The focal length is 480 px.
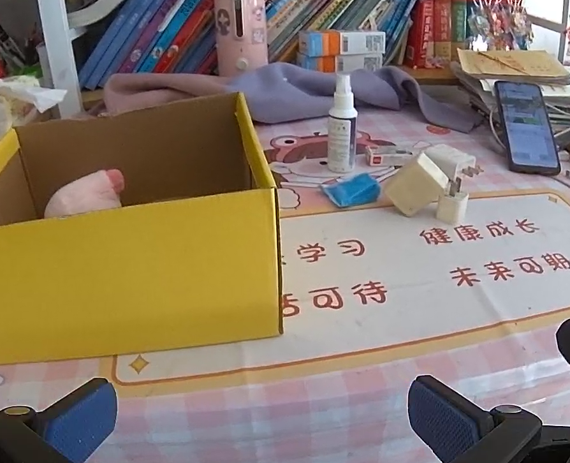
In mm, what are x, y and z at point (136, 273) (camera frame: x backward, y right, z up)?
(-281, -91, -25)

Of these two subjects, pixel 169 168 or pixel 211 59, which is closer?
pixel 169 168

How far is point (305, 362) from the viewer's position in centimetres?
31.3

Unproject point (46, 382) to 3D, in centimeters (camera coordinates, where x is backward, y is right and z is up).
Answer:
(-29.3, -16.8, -10.4)

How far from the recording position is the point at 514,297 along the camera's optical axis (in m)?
0.362

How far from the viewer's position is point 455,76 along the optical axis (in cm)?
82.7

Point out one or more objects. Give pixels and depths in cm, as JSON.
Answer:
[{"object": "pink soft toy", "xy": [83, 198], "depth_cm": 37.0}, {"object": "purple cloth", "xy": [292, 90], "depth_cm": 69.3}, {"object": "phone", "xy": [526, 127], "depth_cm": 58.7}, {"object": "small red-and-white box", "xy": [385, 157], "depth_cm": 57.1}, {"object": "white spray bottle", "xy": [342, 127], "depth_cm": 52.7}, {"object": "blue packet", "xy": [351, 191], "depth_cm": 49.3}]

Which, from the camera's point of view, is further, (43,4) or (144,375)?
(43,4)

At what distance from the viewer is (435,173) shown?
0.446 metres

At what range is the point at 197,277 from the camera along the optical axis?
0.291 meters

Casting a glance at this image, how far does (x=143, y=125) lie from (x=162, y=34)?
41.9 cm

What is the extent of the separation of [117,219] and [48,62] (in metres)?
0.652

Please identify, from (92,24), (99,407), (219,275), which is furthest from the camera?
(92,24)

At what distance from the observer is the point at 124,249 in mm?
270

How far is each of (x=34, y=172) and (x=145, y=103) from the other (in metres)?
0.258

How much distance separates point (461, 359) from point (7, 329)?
0.320 meters

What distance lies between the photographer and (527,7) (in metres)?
0.893

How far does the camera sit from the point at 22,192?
1.401ft
